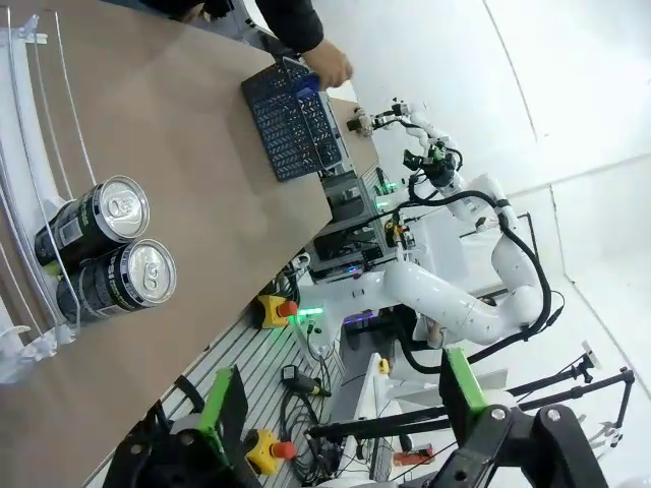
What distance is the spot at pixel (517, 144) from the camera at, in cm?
394.1

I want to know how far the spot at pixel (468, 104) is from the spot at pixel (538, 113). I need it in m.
0.887

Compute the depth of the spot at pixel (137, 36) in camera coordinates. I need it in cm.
51.2

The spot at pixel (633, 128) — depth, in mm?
3270

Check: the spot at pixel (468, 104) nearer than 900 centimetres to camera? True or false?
true

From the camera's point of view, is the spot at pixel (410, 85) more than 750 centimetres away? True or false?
false

